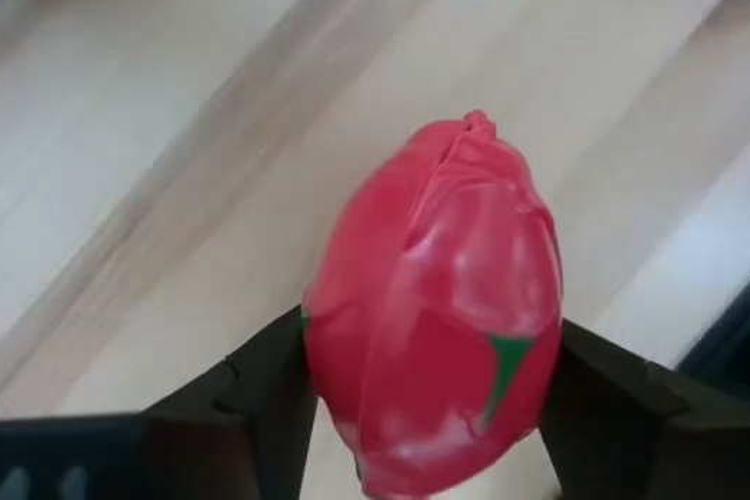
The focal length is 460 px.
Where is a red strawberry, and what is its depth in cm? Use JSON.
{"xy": [432, 300], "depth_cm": 7.0}
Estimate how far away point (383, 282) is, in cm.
7.2
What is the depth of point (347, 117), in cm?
12.9
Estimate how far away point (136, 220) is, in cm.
12.2
